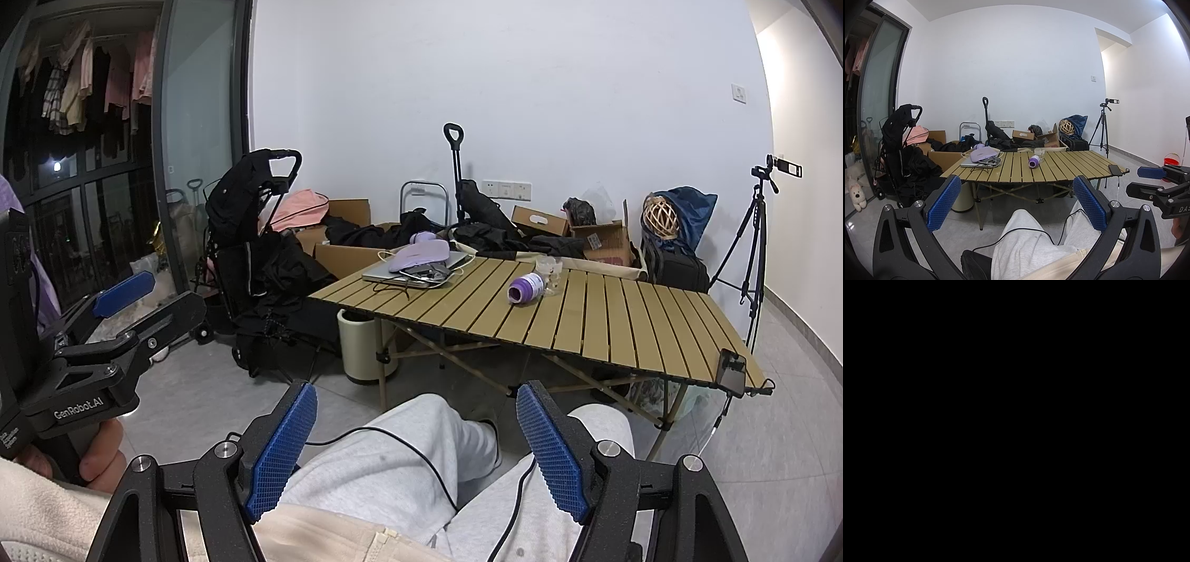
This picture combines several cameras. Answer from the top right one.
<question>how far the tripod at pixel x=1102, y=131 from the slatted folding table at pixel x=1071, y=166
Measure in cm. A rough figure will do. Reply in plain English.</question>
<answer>The slatted folding table at pixel x=1071, y=166 lies at a distance from the tripod at pixel x=1102, y=131 of about 99 cm.</answer>
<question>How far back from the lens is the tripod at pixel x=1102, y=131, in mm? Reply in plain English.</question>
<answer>The tripod at pixel x=1102, y=131 sits 1407 mm from the camera.</answer>
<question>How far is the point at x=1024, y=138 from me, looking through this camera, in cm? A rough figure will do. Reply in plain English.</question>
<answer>The distance between the lens and the point at x=1024, y=138 is 129 cm.</answer>
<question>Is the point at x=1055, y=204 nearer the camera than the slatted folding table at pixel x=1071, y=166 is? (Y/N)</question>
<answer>N</answer>
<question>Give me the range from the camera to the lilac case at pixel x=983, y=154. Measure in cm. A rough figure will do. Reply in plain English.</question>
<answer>The z-distance from the camera to the lilac case at pixel x=983, y=154 is 87 cm.</answer>
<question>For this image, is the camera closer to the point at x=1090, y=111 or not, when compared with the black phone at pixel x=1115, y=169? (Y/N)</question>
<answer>N</answer>
